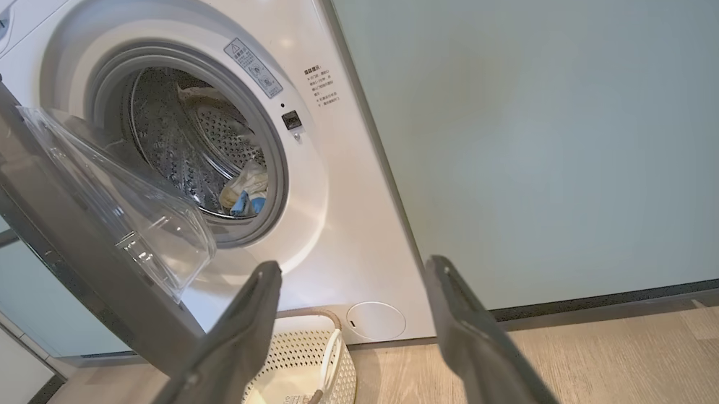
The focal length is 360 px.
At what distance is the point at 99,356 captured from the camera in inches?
39.08

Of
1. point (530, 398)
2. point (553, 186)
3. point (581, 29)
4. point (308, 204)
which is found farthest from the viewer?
point (308, 204)

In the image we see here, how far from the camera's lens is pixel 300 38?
40.8cm

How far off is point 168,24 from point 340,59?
8.75 inches

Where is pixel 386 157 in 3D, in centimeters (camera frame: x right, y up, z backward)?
(3.5, 5.8, -47.7)

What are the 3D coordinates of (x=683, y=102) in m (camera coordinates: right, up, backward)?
(0.361, 0.112, -0.387)

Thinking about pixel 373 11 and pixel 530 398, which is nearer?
pixel 530 398

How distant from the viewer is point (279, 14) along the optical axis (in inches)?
15.67

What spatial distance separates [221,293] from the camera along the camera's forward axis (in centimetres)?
68.5

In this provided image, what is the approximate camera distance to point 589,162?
436 mm

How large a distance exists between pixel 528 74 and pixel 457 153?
116mm

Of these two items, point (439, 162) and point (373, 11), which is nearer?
point (373, 11)

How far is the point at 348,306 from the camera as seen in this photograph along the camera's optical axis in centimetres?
63.4

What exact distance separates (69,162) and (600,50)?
538 mm

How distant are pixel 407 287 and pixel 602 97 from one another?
37.5cm

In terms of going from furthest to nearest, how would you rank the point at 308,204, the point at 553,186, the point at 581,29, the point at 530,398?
the point at 308,204, the point at 553,186, the point at 581,29, the point at 530,398

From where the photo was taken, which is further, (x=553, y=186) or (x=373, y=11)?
(x=553, y=186)

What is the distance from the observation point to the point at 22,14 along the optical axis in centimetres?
45.1

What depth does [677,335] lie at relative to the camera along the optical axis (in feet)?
1.72

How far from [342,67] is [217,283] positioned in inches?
19.00

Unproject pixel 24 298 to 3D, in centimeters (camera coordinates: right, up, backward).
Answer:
(-86.2, -24.6, -84.0)

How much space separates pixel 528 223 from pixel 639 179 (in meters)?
0.14

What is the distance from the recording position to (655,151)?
1.372 ft
